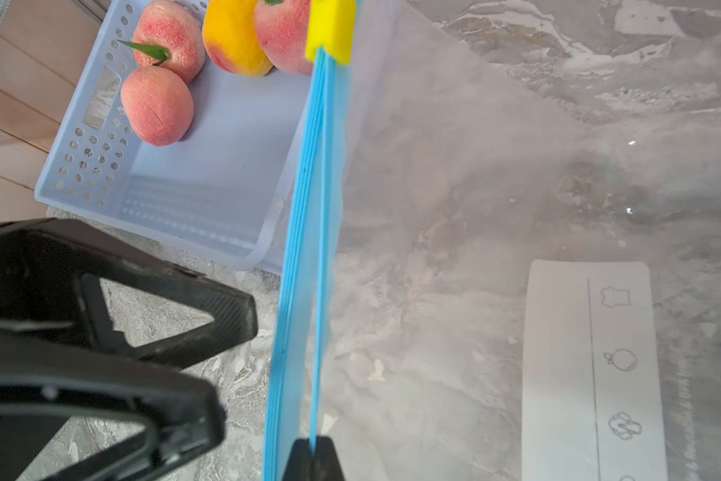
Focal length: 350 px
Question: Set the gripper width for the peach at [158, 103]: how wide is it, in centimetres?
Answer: Approximately 6.7 centimetres

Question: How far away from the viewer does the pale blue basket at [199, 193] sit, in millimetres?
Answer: Approximately 368 millimetres

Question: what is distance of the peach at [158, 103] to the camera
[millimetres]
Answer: Approximately 352 millimetres

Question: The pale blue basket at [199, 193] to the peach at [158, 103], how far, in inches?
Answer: Approximately 3.6 inches

